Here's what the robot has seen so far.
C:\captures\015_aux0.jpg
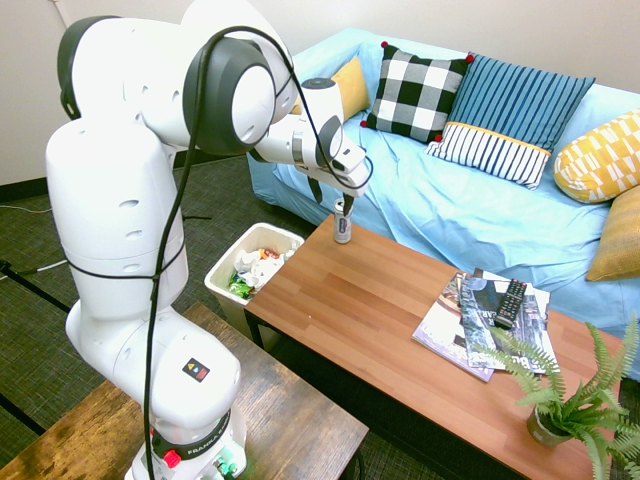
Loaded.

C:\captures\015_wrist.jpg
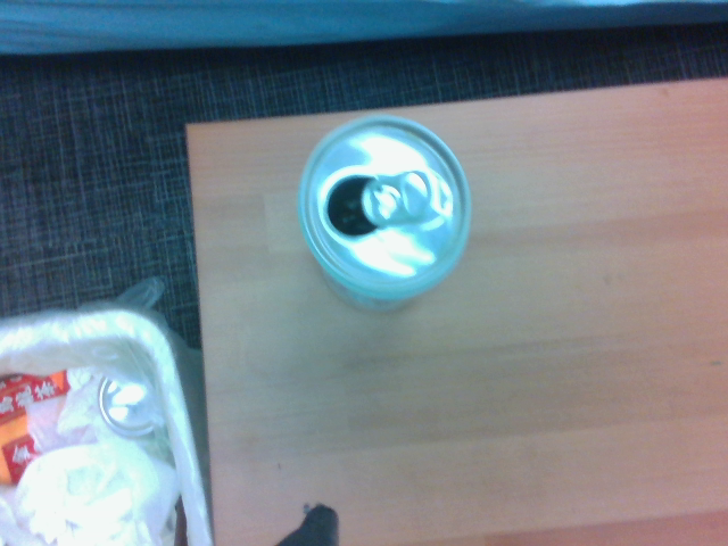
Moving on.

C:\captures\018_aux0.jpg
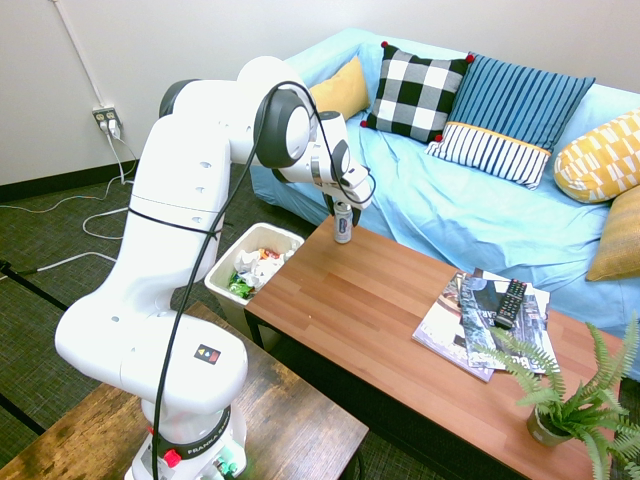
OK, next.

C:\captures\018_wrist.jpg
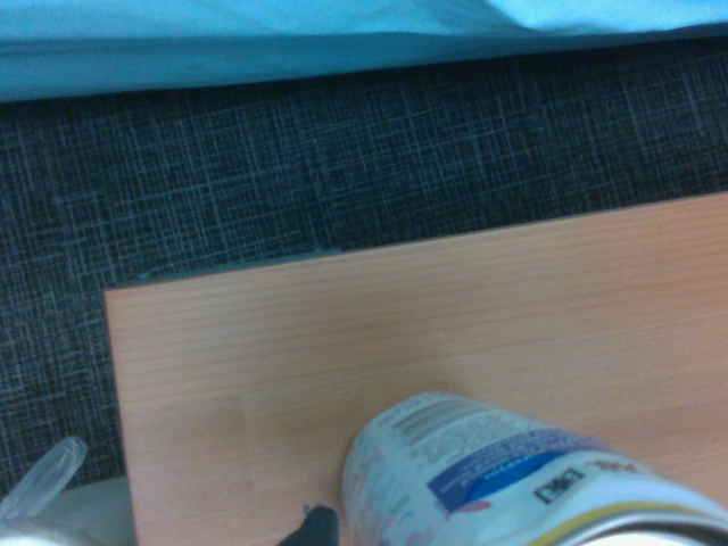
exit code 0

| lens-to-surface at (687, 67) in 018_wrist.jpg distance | 761 mm. |
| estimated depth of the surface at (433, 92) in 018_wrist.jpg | 735 mm. |
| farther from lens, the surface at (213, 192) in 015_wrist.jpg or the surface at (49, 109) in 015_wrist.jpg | The surface at (49, 109) in 015_wrist.jpg. |
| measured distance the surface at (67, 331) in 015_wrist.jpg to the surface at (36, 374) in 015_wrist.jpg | 107 mm. |
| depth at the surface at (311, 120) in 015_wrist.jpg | 369 mm. |
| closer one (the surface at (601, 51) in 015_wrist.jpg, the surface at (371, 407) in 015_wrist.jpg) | The surface at (371, 407) in 015_wrist.jpg. |
